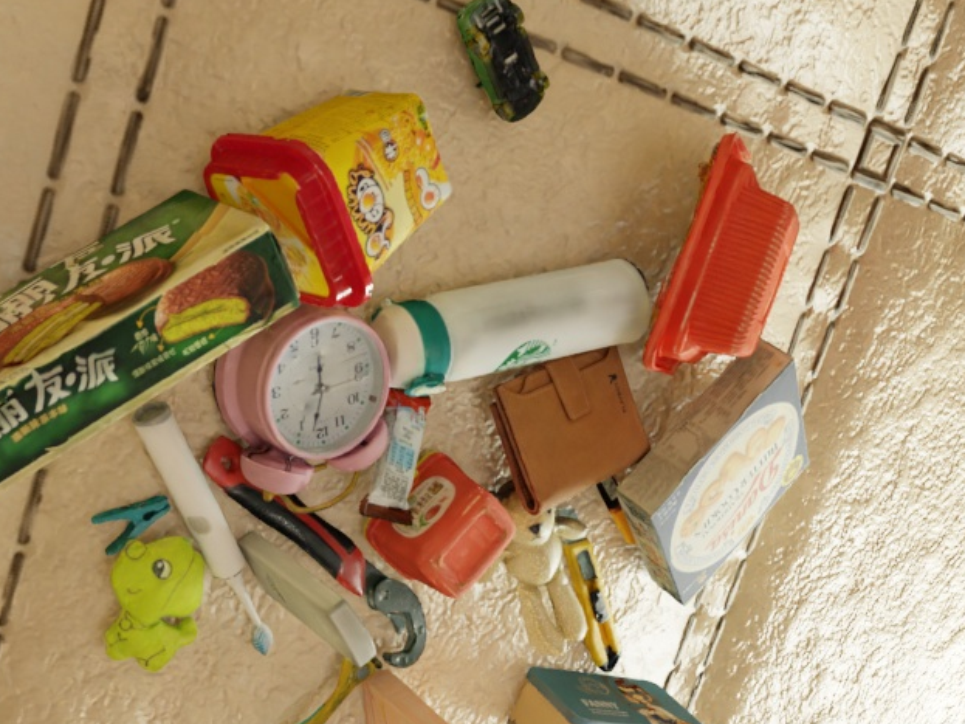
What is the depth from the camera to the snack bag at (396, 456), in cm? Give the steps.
Opposite edges: (403, 391), (378, 519)
Real span across the view ≈ 9.5 cm
Apparent span = √((403 − 378)² + (519 − 391)²) = 130 px
Focal length ≈ 1420 px
Depth = focal length × real span ÷ apparent span = 1420 × 9.5 ÷ 130 = 103.8 cm
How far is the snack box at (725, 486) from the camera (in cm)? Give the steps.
Opposite edges: (798, 378), (640, 553)
Real span across the view ≈ 20.1 cm
Apparent span = √((798 − 640)² + (553 − 378)²) = 236 px
Depth = focal length × real span ÷ apparent span = 1420 × 20.1 ÷ 236 = 120.9 cm
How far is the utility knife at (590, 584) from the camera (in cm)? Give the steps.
Opposite edges: (567, 512), (607, 671)
Real span across the view ≈ 14.2 cm
Apparent span = √((607 − 567)² + (671 − 512)²) = 164 px
Depth = focal length × real span ÷ apparent span = 1420 × 14.2 ÷ 164 = 123.0 cm
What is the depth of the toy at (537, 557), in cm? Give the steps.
Opposite edges: (508, 479), (561, 654)
Real span across the view ≈ 14.7 cm
Apparent span = √((561 − 508)² + (654 − 479)²) = 183 px
Depth = focal length × real span ÷ apparent span = 1420 × 14.7 ÷ 183 = 114.1 cm
